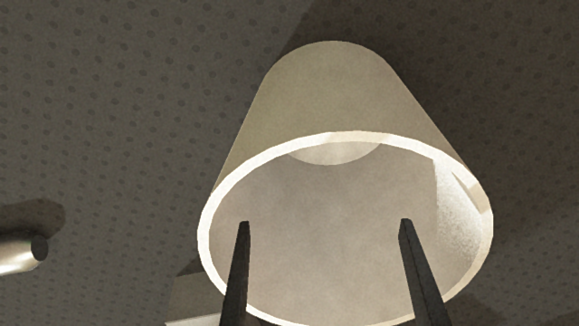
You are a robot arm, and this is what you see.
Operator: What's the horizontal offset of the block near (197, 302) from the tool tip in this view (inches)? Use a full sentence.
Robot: The left/right displacement of the block near (197, 302) relative to the tool tip is 2.2 in to the left.
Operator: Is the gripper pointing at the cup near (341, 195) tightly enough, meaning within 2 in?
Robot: Yep
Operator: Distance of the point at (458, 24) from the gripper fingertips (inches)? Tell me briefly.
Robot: The point at (458, 24) lies roughly 3.6 in from the fingertips.
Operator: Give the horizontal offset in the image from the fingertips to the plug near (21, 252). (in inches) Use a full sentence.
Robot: The arm's lateral step to align the jaws with the plug near (21, 252) is 5.3 in to the left.
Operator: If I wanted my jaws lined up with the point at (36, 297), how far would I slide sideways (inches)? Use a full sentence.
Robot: Taken left-right from the claw, the point at (36, 297) is located 5.9 in to the left.
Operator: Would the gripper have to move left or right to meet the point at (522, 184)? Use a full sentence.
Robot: Aligning the TCP with the point at (522, 184) requires a shift to the right.
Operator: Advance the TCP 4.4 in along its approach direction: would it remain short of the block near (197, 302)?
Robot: Nope
